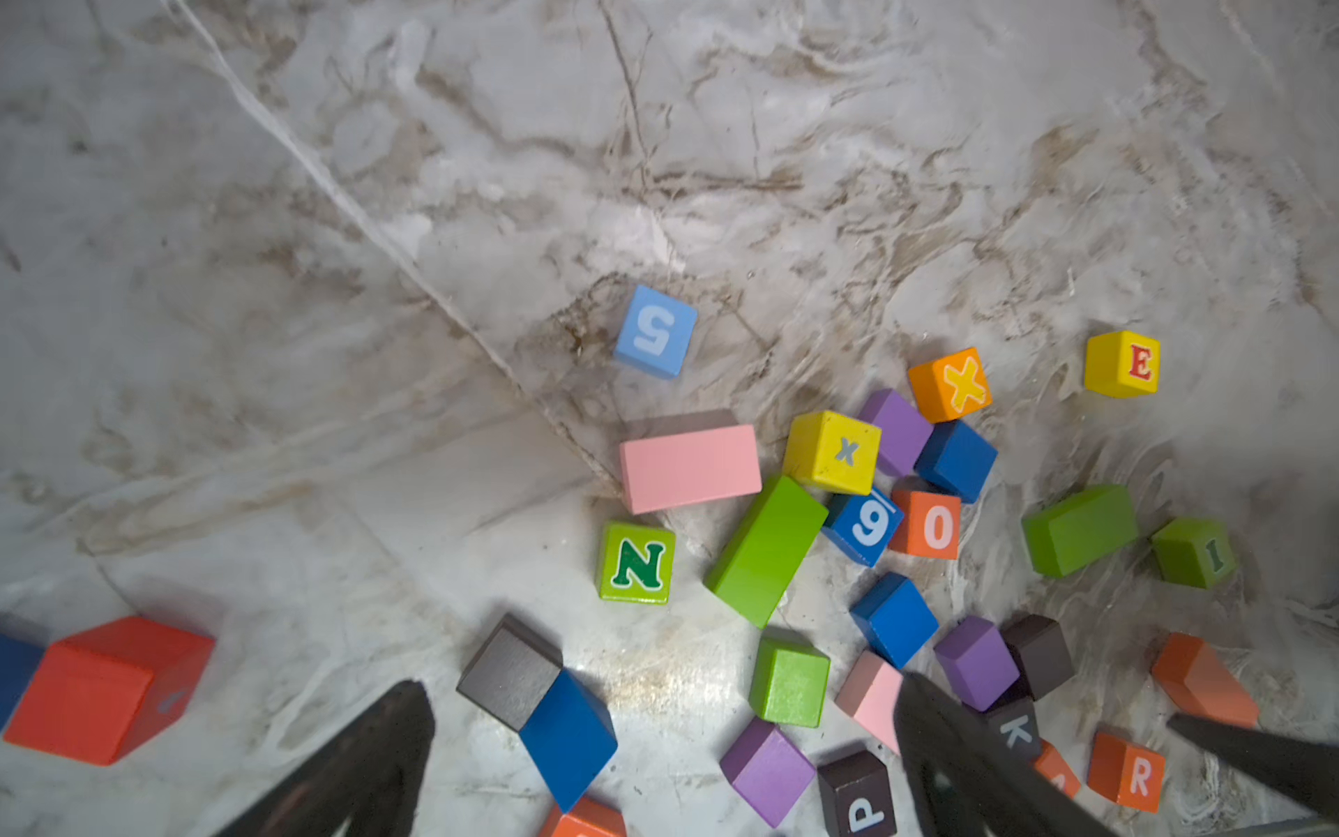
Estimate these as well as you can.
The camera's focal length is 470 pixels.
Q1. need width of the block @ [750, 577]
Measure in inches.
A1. Close to 1.3 inches.

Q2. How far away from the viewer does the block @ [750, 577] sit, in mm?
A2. The depth is 210 millimetres.

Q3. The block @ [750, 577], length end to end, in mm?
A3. Approximately 59 millimetres.

